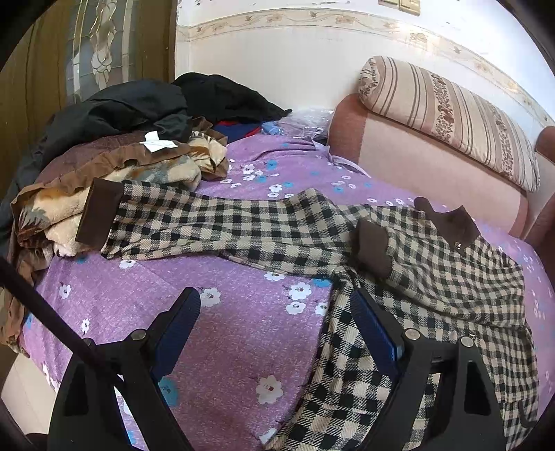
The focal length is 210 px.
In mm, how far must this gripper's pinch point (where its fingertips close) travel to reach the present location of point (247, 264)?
132

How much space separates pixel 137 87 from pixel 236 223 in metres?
0.299

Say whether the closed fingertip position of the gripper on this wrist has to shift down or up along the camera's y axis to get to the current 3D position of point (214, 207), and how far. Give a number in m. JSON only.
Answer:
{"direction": "up", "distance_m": 0.073}

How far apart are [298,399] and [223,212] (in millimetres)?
255

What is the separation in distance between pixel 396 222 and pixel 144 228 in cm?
41.3

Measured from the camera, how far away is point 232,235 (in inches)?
10.82

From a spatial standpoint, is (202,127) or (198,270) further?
(202,127)

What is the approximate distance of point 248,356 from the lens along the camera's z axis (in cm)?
17.5

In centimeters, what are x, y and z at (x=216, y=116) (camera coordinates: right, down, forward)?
(-18.2, -35.3, 56.8)

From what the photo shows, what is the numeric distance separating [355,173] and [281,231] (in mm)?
364

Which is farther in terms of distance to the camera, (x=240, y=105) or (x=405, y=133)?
(x=240, y=105)

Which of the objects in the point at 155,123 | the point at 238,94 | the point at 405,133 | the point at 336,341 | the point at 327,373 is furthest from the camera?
the point at 238,94

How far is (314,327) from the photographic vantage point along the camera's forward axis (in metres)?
0.204

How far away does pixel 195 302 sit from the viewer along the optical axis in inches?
4.06

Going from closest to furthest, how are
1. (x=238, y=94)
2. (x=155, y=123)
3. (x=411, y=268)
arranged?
(x=411, y=268)
(x=155, y=123)
(x=238, y=94)

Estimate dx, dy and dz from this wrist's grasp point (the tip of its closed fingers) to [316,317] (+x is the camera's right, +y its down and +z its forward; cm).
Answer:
(4.3, 5.6, 8.3)

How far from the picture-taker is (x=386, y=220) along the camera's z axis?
354 mm

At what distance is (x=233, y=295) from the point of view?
0.742 ft

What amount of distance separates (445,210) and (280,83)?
795mm

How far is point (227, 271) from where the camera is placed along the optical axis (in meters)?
0.252

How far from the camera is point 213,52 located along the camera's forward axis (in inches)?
29.56

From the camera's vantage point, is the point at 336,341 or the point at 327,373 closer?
the point at 327,373

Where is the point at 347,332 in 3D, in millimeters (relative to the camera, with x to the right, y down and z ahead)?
(72, 100, 190)

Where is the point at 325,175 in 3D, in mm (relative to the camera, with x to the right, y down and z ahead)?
(119, -137, 495)

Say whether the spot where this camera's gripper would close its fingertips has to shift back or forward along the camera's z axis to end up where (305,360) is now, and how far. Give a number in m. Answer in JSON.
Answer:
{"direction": "forward", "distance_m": 0.045}

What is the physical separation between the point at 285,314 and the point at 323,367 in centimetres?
7.1

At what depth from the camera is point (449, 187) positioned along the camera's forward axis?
1.537 feet
